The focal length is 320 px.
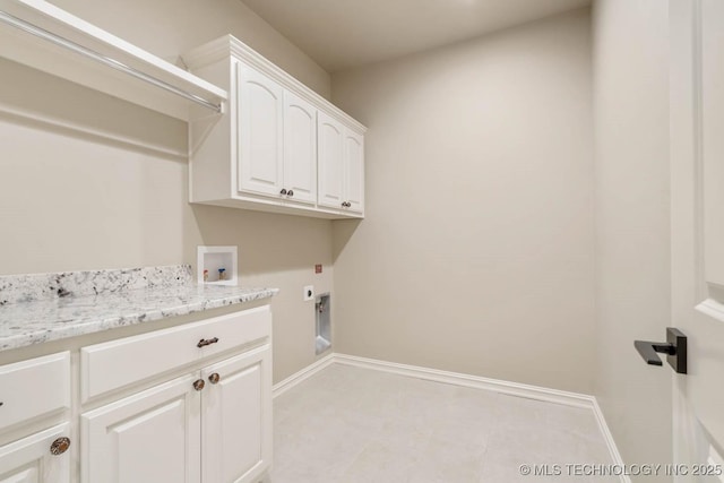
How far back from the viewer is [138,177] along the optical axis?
157 centimetres

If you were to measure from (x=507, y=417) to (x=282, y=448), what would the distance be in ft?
4.60

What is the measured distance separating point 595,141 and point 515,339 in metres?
1.46

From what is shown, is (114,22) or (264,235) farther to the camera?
(264,235)

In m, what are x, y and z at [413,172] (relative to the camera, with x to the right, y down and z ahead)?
(0.44, -0.59, 2.76)

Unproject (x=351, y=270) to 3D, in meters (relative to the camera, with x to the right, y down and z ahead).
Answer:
(-0.10, 0.27, 3.02)

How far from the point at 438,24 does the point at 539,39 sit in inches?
28.8

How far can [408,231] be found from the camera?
109 inches

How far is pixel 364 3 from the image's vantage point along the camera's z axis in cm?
220

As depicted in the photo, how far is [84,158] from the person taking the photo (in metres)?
1.39

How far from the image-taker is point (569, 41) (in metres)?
2.26

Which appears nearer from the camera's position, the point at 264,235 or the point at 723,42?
the point at 723,42

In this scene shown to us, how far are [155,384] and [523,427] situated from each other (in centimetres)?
201

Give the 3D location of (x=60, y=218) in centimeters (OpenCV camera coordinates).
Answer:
(-122, -9, 132)

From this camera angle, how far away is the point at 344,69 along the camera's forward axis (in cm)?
305

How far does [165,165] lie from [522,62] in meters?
2.49

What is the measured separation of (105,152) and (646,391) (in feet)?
7.89

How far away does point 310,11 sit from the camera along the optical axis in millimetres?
2268

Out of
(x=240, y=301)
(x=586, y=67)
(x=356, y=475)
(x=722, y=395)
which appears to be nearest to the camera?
(x=722, y=395)

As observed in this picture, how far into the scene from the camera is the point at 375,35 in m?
2.53

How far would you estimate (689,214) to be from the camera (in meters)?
0.58

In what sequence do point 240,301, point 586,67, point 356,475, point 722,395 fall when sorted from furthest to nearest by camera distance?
point 586,67 > point 356,475 > point 240,301 > point 722,395

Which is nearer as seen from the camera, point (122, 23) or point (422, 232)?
point (122, 23)
